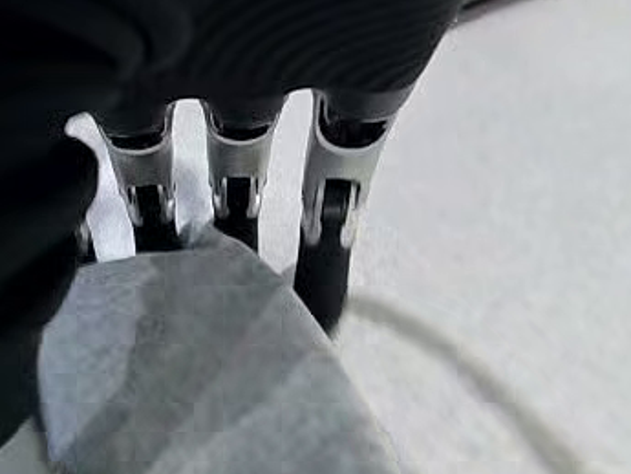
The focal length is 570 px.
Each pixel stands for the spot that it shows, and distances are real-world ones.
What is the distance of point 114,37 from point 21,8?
12 millimetres

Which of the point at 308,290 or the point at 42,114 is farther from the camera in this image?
the point at 308,290

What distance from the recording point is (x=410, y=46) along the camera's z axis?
10.0 centimetres

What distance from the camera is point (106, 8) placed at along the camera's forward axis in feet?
0.189

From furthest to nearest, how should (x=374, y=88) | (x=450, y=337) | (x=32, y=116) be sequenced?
(x=450, y=337)
(x=374, y=88)
(x=32, y=116)

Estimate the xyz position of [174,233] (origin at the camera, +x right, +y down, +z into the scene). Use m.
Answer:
(-0.037, -0.001, 0.148)

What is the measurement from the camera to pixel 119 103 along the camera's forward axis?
10.1cm

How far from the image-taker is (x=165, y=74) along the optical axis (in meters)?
0.090

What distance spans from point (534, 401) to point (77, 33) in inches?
5.92

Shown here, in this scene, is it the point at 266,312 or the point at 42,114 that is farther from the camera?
the point at 266,312

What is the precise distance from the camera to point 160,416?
5.35 inches

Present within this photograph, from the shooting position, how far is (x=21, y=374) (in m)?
0.071

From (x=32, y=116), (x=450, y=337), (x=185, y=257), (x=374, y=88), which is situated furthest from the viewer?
(x=450, y=337)

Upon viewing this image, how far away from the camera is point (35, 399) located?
82 mm

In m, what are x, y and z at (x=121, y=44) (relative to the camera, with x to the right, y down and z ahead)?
(-0.021, -0.021, 0.063)

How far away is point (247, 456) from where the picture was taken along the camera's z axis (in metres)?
0.131

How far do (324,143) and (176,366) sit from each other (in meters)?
0.064

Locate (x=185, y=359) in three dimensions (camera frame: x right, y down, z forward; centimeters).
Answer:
(-3.2, 3.1, 14.0)

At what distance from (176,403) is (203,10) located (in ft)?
0.309

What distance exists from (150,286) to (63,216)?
0.286ft

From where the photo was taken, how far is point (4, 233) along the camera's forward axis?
55mm

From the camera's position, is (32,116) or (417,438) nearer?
(32,116)

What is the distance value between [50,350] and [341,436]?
0.073m
